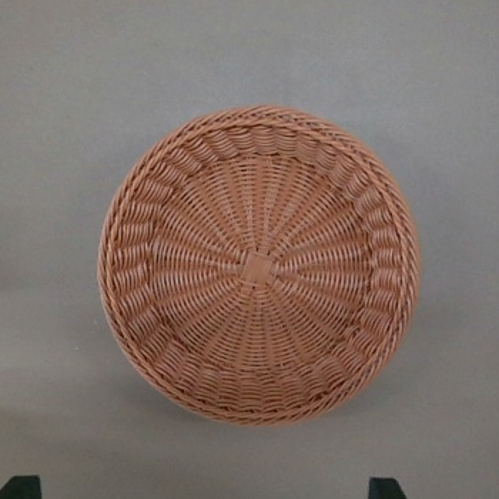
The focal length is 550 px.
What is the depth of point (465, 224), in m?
0.541
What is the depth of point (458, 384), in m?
0.573
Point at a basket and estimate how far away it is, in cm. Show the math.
Pixel: (257, 261)
Endpoints: (99, 265), (418, 265)
Size in the image = 418 − 99 = 319 px
Physical size ≈ 29.0 cm
Depth = focal length × physical size ÷ size in the image = 550 × 29.0 ÷ 319 = 50.0 cm
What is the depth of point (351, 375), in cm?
52.7
